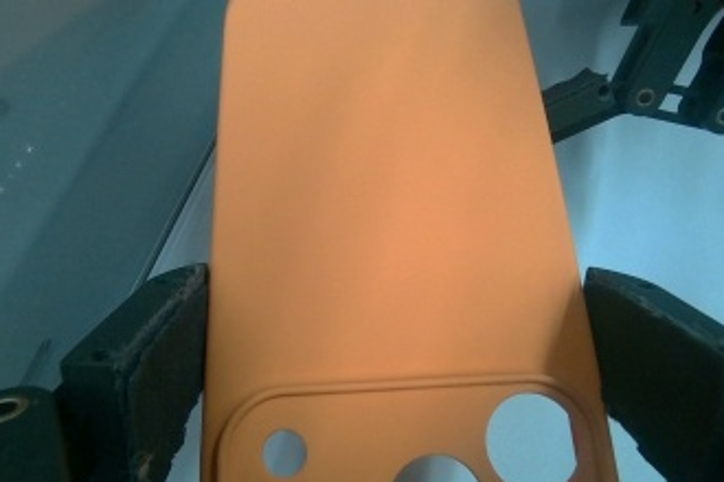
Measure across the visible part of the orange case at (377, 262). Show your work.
True size ~ 6.5 cm
Endpoints: (211, 262), (575, 262)
Size in the image = 575 - 211 = 364 px
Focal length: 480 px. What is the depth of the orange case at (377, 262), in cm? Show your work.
Depth = focal length * true size / size in the image = 480 * 6.5 / 364 = 8.6 cm
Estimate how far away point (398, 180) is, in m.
0.090
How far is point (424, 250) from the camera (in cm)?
8.5
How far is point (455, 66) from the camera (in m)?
0.099
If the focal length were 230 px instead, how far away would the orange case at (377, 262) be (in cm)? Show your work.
Depth = focal length * true size / size in the image = 230 * 6.5 / 364 = 4.1 cm
